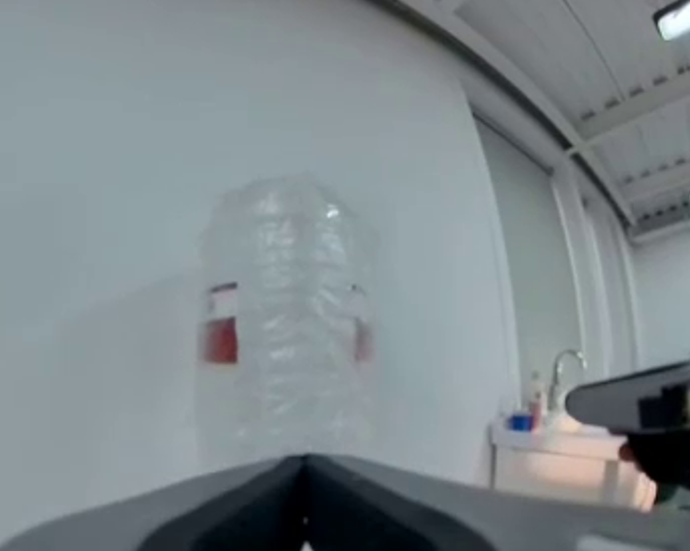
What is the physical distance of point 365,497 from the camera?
2.79 inches

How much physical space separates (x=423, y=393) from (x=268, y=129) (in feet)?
2.809

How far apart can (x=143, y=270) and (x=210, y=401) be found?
1.102ft

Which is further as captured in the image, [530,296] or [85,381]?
[530,296]

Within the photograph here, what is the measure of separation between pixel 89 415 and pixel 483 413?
3.793 ft

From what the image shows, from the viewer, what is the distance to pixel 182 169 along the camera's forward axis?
60.8cm

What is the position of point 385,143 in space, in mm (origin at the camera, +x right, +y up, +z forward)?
(144, 448, 1017)

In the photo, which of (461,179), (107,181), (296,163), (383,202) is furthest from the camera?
(461,179)

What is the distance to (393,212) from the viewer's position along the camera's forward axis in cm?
94.9

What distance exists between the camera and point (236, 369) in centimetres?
32.2

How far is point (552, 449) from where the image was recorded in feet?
2.671

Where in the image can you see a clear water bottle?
(282, 324)

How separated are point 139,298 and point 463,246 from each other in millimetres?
1046

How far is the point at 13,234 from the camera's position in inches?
14.91

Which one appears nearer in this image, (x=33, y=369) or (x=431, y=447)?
(x=33, y=369)

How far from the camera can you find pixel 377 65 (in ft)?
3.774

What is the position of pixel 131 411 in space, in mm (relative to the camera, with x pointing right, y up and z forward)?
(-382, -245, 431)

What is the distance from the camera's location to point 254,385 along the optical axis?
31.5 cm
